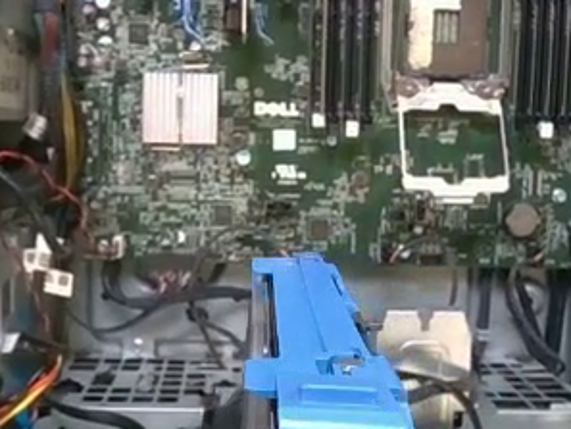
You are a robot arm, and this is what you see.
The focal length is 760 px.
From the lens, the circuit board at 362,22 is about 0.448m away.
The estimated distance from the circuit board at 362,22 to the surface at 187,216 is 0.157m.
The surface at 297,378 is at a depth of 0.112m.
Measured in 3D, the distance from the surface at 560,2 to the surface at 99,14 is 0.276m.
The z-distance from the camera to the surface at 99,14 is 0.437m.
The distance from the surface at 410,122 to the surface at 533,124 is 0.075m.
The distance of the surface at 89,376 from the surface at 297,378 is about 0.350m.
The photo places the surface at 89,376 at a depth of 0.434m.
